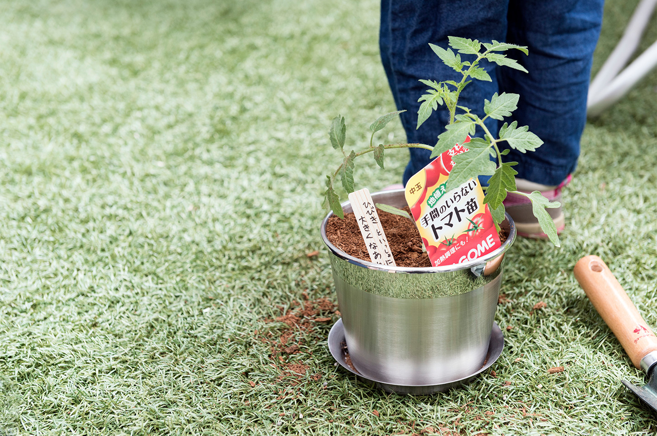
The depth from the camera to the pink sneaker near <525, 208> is 117 cm.
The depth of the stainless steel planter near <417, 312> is 86 cm.
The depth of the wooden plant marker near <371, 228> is 88 cm.
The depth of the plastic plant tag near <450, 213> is 86 cm.
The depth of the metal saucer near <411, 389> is 91 cm.
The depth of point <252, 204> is 131 cm.
